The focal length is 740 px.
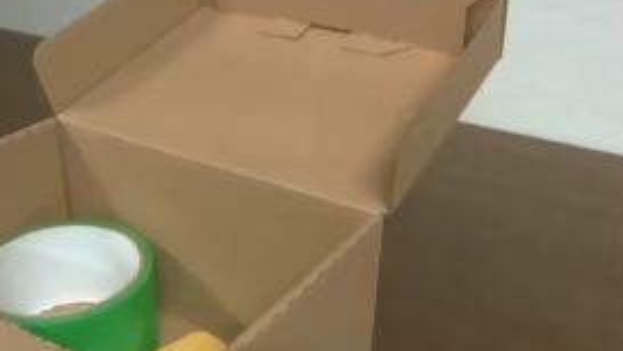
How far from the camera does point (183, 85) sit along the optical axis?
1.354ft

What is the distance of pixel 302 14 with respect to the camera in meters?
0.448

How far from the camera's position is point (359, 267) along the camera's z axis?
0.963 ft

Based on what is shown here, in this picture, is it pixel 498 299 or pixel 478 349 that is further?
pixel 498 299

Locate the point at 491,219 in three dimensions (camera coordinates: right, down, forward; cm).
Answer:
(12.0, 3.0, 50.4)

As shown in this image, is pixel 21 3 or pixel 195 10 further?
pixel 21 3

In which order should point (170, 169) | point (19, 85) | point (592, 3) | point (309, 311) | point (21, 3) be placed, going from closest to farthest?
point (309, 311) < point (170, 169) < point (592, 3) < point (19, 85) < point (21, 3)

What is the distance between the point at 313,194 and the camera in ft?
1.075

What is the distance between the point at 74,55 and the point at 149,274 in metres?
0.128

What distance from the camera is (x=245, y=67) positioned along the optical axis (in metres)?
0.421

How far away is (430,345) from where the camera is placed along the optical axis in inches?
15.24

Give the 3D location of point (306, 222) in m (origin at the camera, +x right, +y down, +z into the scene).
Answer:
(-0.002, 0.021, 0.332)

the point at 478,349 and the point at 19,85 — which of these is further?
the point at 19,85

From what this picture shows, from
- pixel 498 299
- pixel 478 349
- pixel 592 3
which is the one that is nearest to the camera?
pixel 478 349

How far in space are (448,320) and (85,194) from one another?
0.685 ft

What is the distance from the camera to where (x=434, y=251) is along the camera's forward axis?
467 millimetres

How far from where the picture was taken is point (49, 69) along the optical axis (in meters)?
0.376

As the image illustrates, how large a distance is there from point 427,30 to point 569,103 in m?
0.240

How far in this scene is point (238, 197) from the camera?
0.343 m

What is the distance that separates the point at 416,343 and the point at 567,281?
113mm

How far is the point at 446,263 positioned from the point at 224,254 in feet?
0.525

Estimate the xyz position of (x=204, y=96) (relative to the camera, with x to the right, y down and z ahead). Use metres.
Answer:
(-0.059, -0.043, 0.403)

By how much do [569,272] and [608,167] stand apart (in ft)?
0.520
